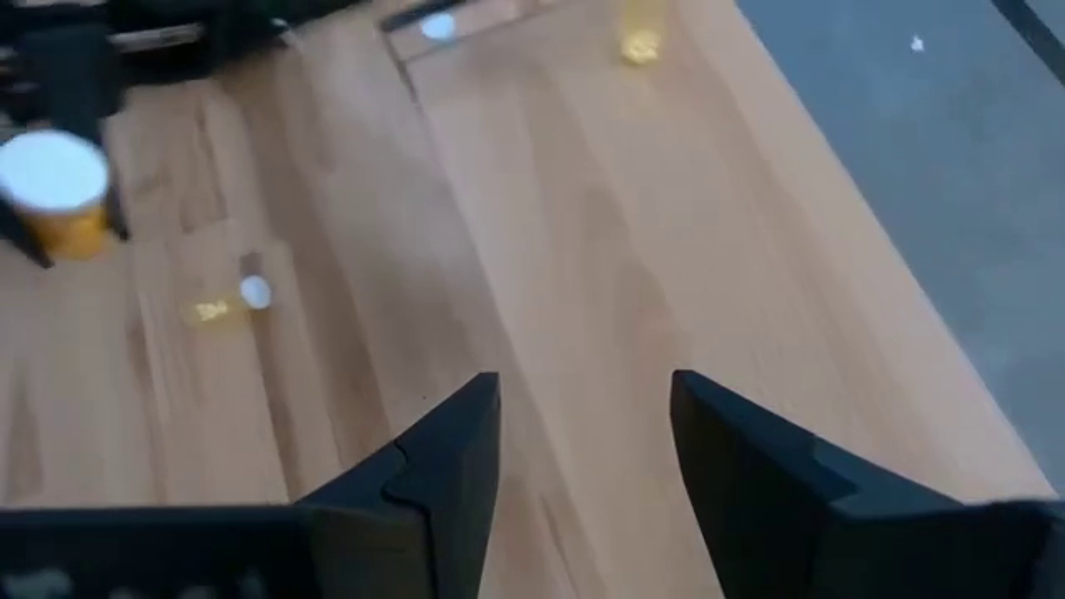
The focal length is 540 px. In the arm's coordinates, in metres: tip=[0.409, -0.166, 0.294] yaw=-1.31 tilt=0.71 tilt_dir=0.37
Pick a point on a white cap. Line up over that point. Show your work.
White cap: at (54, 165)
Where the gripper would land: (596, 449)
Gap right in the image ≈ -0.190 m
Gap up in the image ≈ 0.090 m
Image right, in the arm's axes = (cos(yaw), sin(yaw)) = (cos(-1.31), sin(-1.31)) = (0.258, -0.966)
Image up, in the arm's axes = (-sin(yaw), cos(yaw)) = (0.966, 0.258)
Move = gap right × image right + gap up × image up = -0.190 × (0.258, -0.966) + 0.090 × (0.966, 0.258) = (0.038, 0.207) m
New position = tip + move = (0.409, -0.166) + (0.038, 0.207) = (0.447, 0.041) m
Distance to move = √(0.038² + 0.207²) = 0.210 m
Lined up before moving (within 0.02 m)? 0.210 ≥ 0.02, so no
